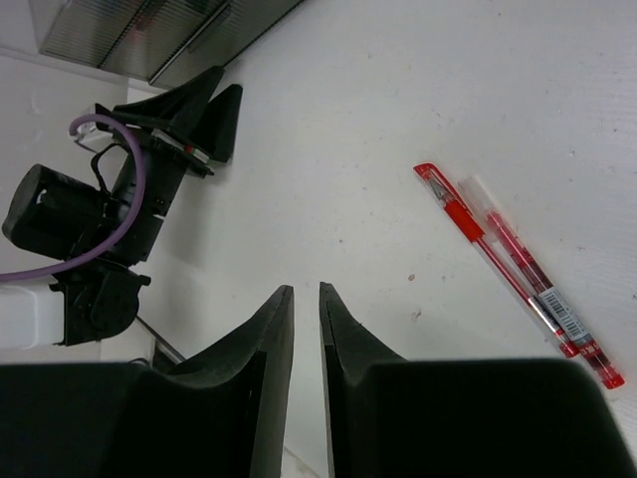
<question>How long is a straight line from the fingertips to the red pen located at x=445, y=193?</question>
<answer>around 15.0 cm</answer>
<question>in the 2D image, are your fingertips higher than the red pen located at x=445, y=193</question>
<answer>no</answer>
